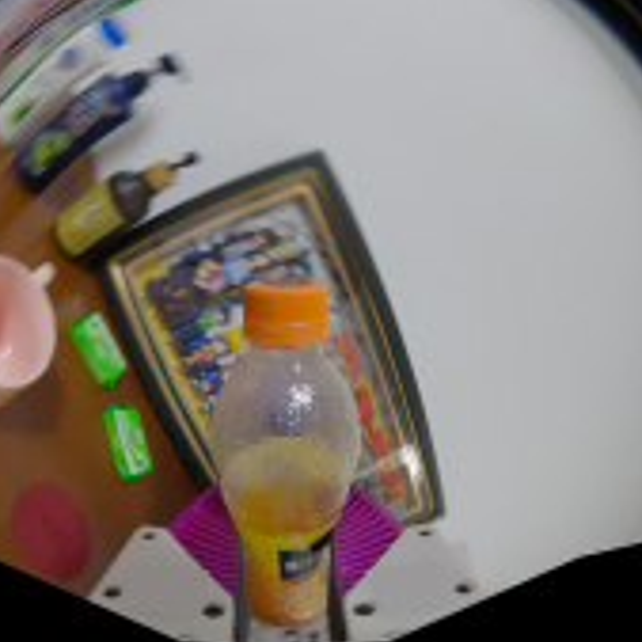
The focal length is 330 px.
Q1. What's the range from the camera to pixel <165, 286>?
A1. I'd estimate 0.410 meters.

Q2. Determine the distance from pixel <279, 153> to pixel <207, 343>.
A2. Approximately 0.313 meters.

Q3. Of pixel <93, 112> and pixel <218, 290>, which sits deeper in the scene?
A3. Pixel <218, 290> is more distant.

